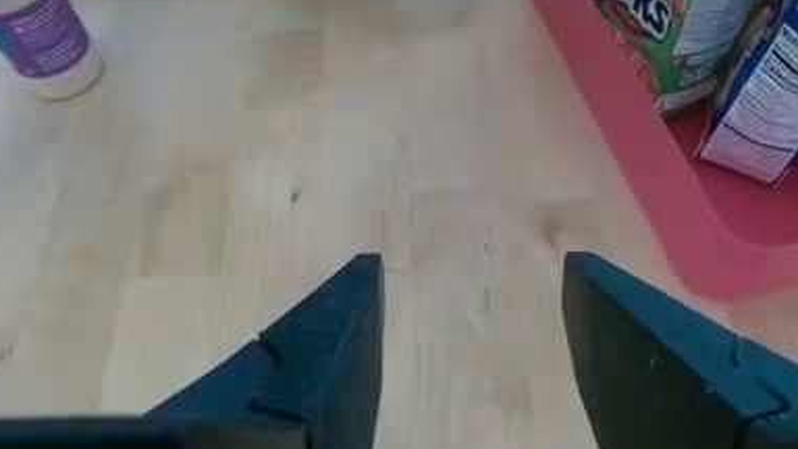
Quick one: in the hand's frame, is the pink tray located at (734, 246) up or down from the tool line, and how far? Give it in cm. Down by 6.2 centimeters.
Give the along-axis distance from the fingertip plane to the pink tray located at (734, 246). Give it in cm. 13.0 centimeters.
